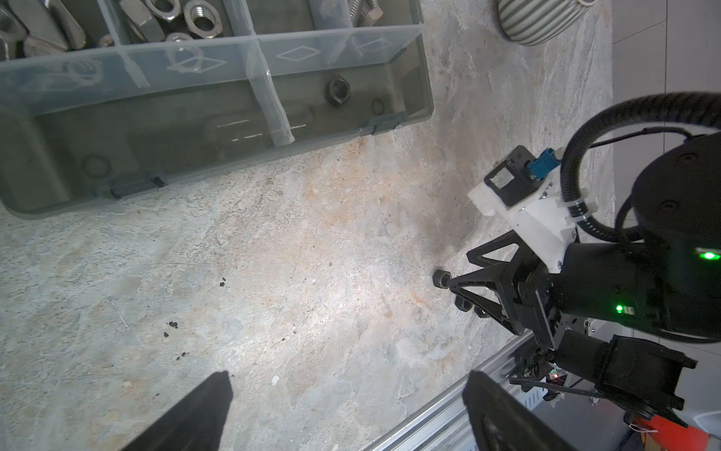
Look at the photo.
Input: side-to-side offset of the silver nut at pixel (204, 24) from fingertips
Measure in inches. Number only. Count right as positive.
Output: -4.2
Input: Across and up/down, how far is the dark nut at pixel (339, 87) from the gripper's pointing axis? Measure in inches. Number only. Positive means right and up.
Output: -0.2, 4.0
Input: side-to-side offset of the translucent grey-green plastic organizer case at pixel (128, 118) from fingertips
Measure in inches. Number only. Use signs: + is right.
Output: -6.1
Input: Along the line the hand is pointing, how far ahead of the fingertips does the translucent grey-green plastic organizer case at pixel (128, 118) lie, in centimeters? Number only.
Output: 13.9
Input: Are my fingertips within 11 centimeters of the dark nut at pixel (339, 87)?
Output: nope
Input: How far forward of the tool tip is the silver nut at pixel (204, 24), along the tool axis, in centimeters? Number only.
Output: 18.2
